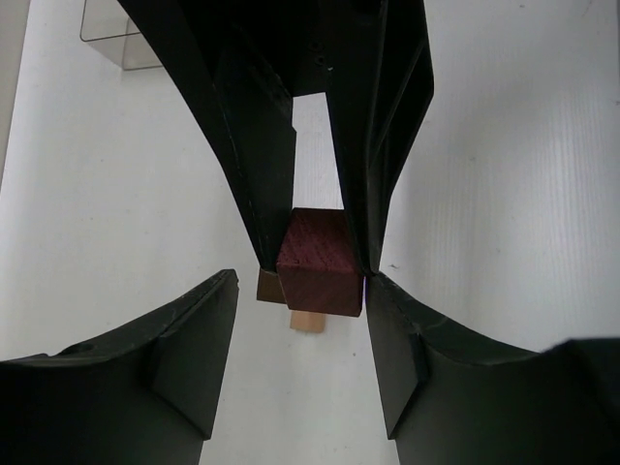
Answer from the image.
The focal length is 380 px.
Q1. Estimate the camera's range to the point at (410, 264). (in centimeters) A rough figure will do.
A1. 34

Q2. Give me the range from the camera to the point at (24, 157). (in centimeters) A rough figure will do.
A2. 49

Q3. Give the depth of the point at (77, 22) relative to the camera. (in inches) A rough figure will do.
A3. 20

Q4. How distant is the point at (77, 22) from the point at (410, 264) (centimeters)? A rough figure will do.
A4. 53

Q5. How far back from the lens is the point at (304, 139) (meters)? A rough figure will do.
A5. 0.39

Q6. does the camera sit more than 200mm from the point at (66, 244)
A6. Yes.

